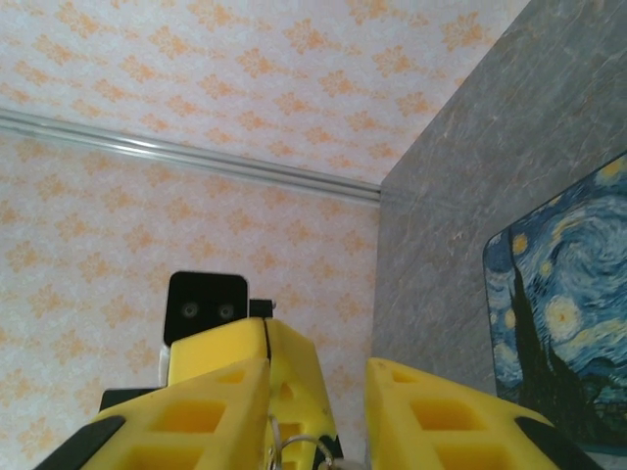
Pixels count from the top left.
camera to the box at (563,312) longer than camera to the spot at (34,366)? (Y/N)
N

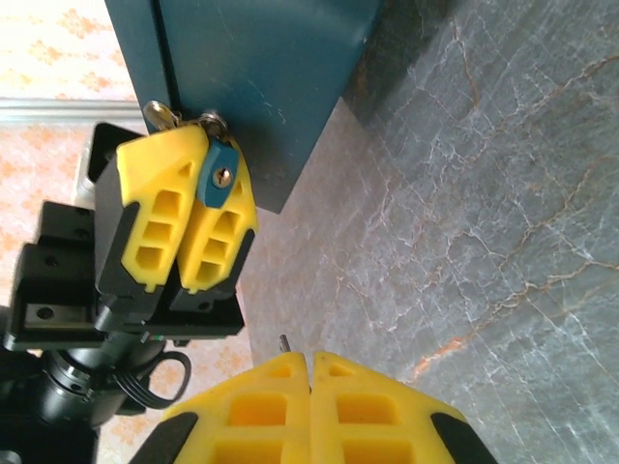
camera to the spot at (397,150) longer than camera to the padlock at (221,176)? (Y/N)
Y

